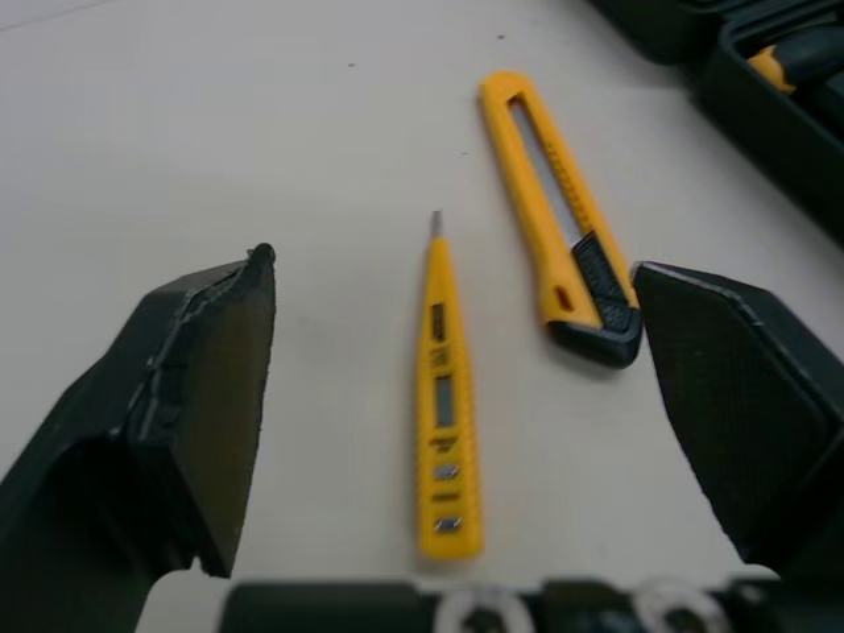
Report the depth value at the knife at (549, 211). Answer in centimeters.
The knife at (549, 211) sits about 21.0 centimeters away.
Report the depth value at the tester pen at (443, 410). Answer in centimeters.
The tester pen at (443, 410) sits about 16.6 centimeters away.
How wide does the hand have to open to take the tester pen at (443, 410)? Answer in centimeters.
I'd estimate 1.8 centimeters.
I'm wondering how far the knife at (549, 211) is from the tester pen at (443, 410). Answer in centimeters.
I get 9.6 centimeters.
